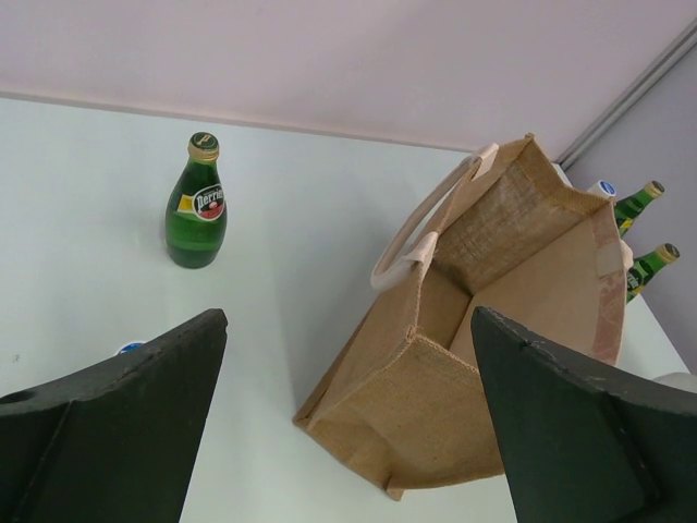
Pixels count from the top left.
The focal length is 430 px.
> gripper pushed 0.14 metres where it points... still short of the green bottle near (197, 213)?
Yes
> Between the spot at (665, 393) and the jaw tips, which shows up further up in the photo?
The jaw tips
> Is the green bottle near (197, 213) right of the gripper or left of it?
left
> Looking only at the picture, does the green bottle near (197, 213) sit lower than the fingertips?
No
